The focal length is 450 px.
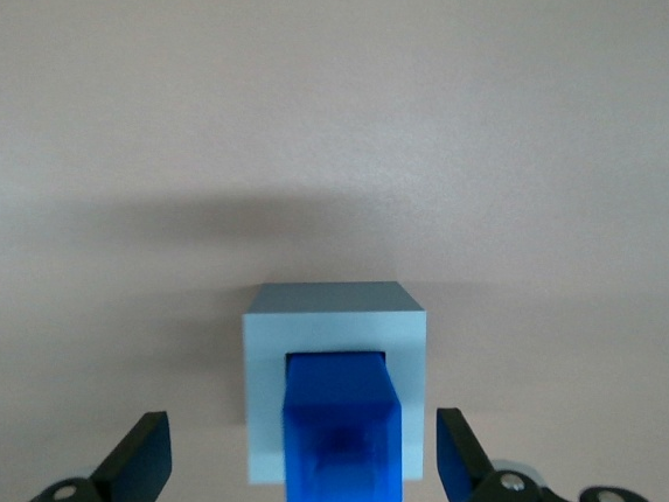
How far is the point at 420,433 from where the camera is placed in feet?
0.765

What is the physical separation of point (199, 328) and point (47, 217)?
0.121 metres

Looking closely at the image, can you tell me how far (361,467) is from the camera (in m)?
0.161

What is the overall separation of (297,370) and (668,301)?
27.3 centimetres

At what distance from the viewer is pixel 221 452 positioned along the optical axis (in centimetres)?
31.1

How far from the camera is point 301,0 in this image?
0.281 m

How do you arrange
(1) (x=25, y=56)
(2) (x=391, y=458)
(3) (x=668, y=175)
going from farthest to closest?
(3) (x=668, y=175)
(1) (x=25, y=56)
(2) (x=391, y=458)

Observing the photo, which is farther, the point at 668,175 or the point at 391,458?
the point at 668,175

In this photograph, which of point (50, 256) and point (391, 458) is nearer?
point (391, 458)

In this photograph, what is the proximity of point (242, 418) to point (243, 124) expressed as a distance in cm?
19.8

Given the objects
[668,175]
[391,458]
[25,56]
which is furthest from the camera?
[668,175]

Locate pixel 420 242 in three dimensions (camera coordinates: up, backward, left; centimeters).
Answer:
(0.6, -30.0, -5.8)

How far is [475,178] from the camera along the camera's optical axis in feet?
0.975

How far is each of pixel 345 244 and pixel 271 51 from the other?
0.431ft

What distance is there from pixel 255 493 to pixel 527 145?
0.997ft

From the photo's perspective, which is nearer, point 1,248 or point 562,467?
point 1,248

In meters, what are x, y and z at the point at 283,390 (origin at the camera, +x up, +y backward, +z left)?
(-0.071, -0.227, 0.026)

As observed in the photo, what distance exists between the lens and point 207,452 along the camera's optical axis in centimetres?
31.1

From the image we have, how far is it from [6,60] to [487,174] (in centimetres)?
31.3

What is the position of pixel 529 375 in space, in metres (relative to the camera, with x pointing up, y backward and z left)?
(-0.087, -0.313, -0.137)

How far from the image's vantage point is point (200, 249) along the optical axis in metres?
0.295

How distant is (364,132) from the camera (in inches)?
11.47

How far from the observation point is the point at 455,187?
0.297 m
